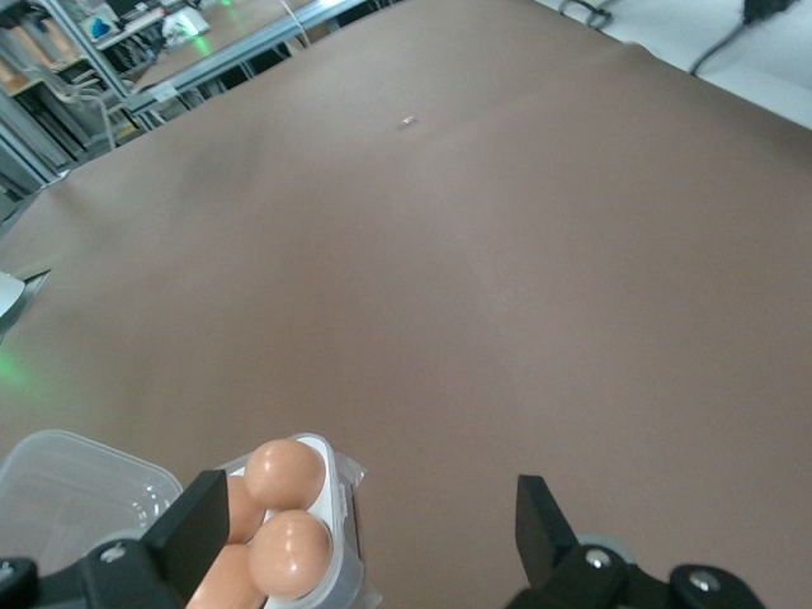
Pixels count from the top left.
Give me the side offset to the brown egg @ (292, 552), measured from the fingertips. Left by 4.5 cm.
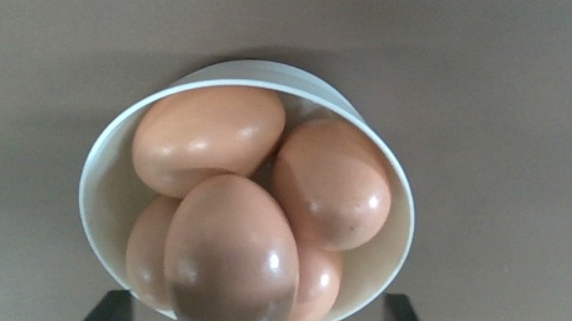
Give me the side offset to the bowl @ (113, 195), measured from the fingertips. Left by 5.9 cm.
